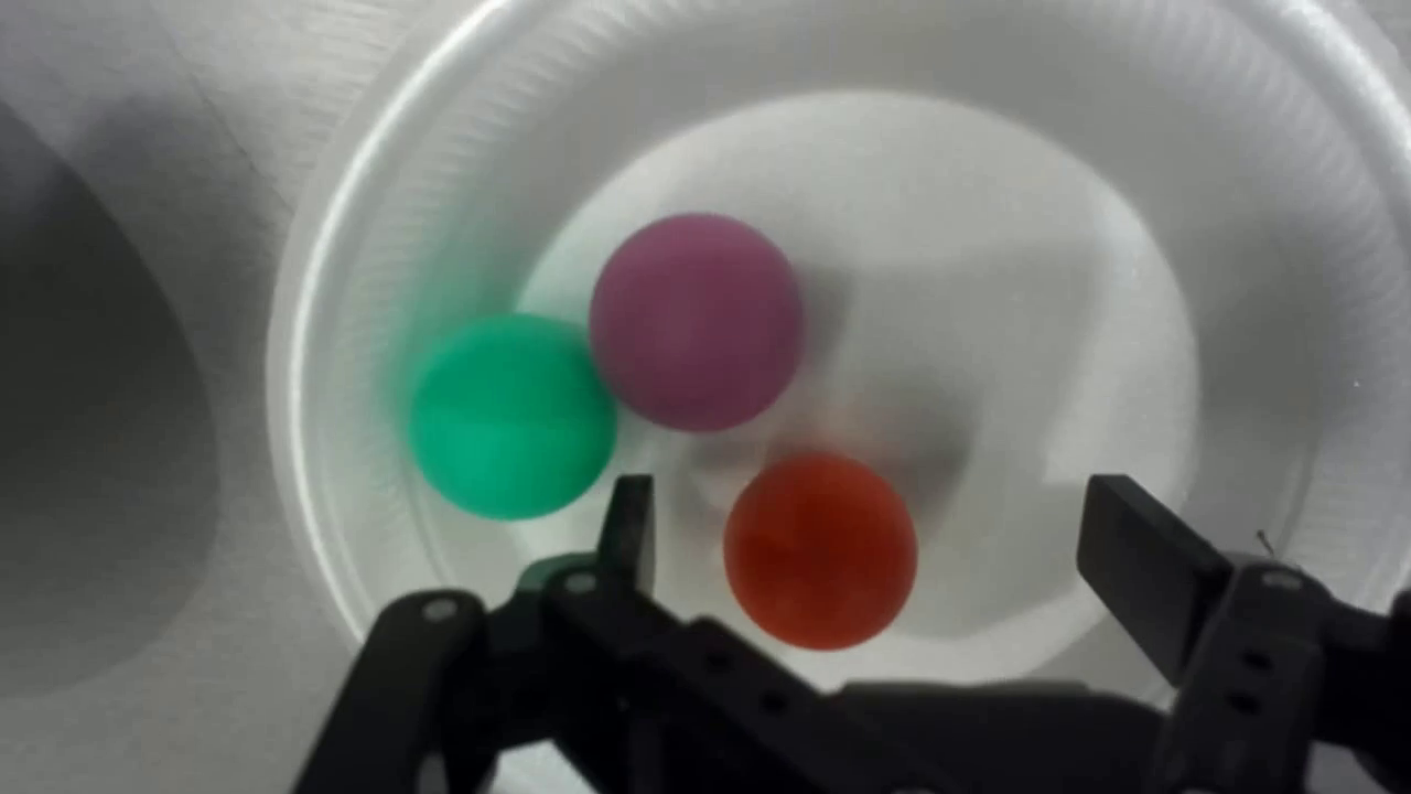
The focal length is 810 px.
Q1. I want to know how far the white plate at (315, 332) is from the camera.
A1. The depth is 15.9 centimeters.

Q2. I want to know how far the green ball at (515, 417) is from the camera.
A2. The depth is 15.4 centimeters.

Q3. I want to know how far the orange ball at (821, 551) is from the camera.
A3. The depth is 16.7 centimeters.

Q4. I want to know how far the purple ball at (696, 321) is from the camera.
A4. The depth is 14.0 centimeters.

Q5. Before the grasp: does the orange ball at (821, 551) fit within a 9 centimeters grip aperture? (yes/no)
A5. Yes

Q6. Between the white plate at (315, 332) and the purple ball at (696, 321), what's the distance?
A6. About 7.7 centimeters.

